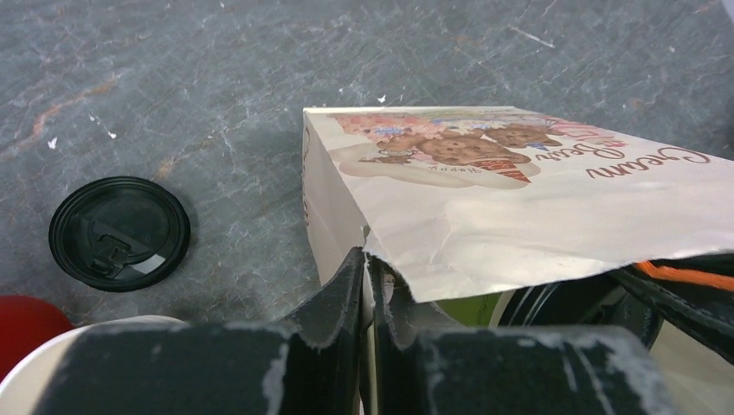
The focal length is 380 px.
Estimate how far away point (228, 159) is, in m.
0.364
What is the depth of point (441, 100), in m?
0.431
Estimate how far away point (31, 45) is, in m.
0.348
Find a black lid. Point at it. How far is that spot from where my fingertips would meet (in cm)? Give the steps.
Where the fingertips would meet: at (368, 255), depth ≈ 14.9 cm
Black lid: at (120, 226), depth ≈ 30.8 cm
Forward = object depth − fingertip depth = 30.8 − 14.9 = 15.9 cm
Right of the fingertips ≈ -20.8 cm
Down from the fingertips ≈ -0.4 cm
Straight-line distance = √(forward² + right² + down²) = √(15.9² + (-20.8)² + (-0.4)²) = 26.2 cm
